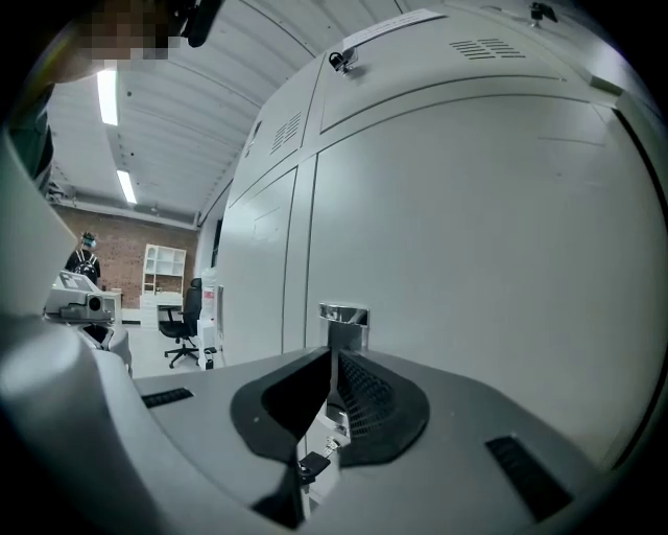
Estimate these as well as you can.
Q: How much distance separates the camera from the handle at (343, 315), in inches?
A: 4.5 inches
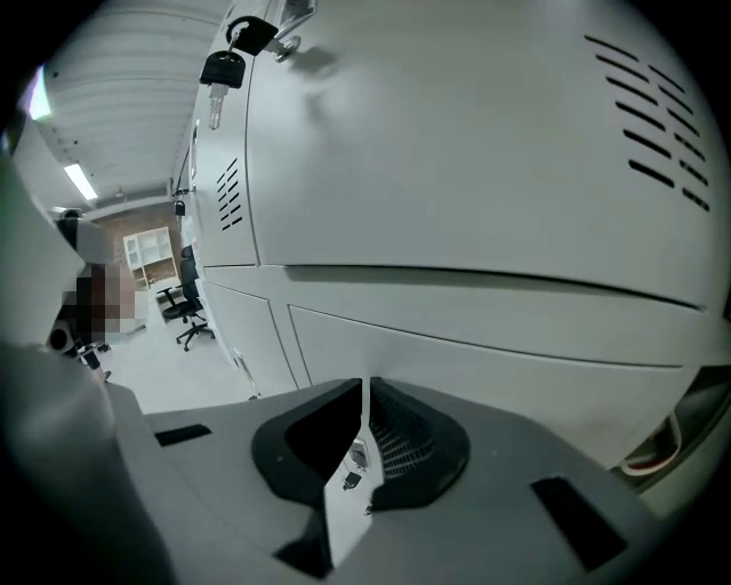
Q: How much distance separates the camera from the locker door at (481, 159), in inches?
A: 1.5 inches
